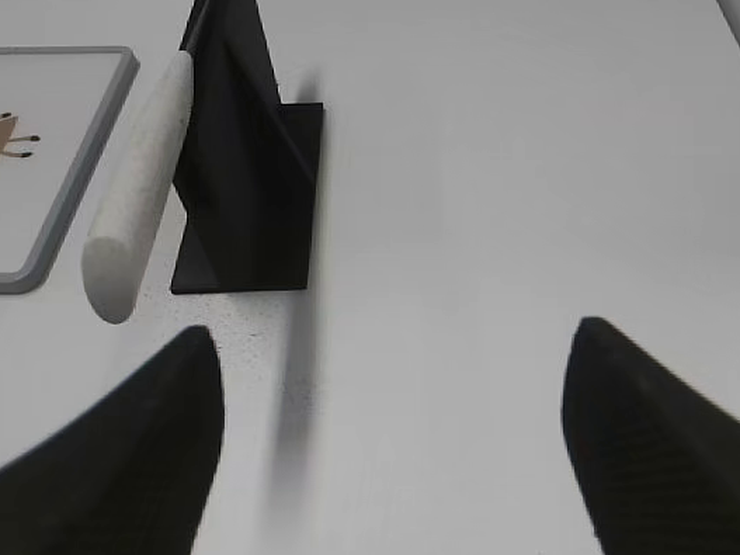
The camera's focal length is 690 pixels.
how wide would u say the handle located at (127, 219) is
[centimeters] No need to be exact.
2cm

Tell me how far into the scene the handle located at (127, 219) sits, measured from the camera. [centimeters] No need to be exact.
24cm

